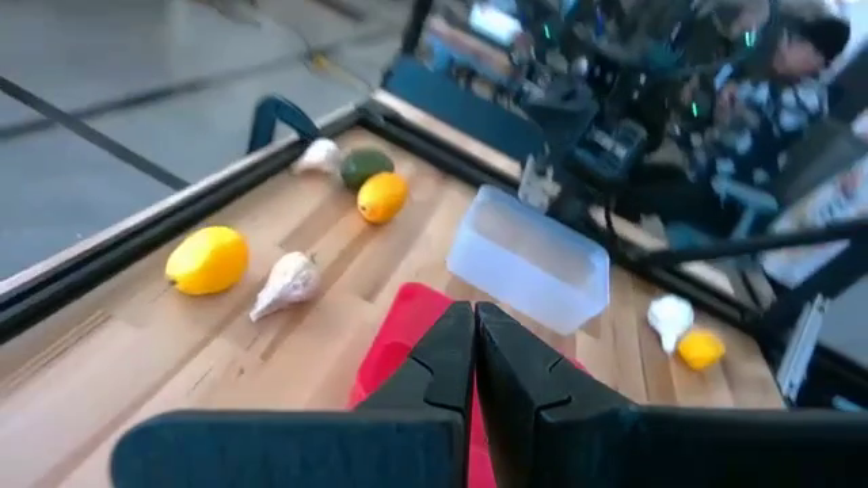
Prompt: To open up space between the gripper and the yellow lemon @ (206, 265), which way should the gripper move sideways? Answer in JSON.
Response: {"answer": "right"}

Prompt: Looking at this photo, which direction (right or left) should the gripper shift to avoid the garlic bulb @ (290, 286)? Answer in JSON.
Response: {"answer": "right"}

